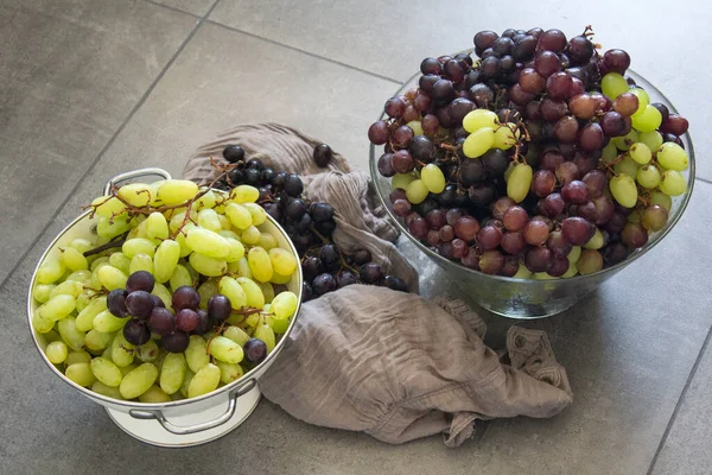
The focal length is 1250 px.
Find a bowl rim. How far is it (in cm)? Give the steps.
Location: (521, 280)
Endpoints: (383, 207), (690, 195)
Size in pixels = sqrt((690 - 383)^2 + (207 - 195)^2) = 307 px
Physical size ≈ 26.5 cm
Distance = focal length * physical size / size in pixels = 1250 * 26.5 / 307 = 107.9 cm
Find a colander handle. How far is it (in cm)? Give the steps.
Location: (197, 426)
Endpoints: (134, 418), (256, 384)
Size in pixels = sqrt((256 - 134)^2 + (418 - 384)^2) = 127 px
Physical size ≈ 10.6 cm
Distance = focal length * physical size / size in pixels = 1250 * 10.6 / 127 = 104.3 cm
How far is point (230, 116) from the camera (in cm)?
139.7
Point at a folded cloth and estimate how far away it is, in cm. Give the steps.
Location: (387, 327)
Endpoints: (213, 141), (472, 430)
Size in pixels = sqrt((472 - 213)^2 + (430 - 141)^2) = 388 px
Physical size ≈ 35.2 cm
Distance = focal length * physical size / size in pixels = 1250 * 35.2 / 388 = 113.4 cm
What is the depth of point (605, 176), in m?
1.037
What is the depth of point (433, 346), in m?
1.136
